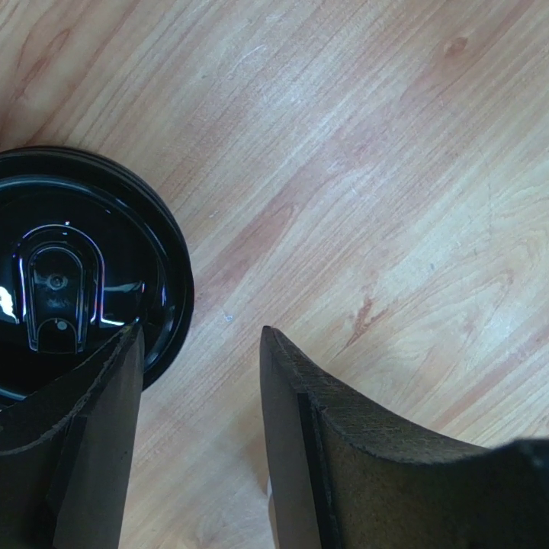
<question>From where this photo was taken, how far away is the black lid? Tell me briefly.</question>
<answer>15.9 centimeters or so.</answer>
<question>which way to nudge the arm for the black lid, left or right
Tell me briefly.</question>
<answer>My answer: left.</answer>
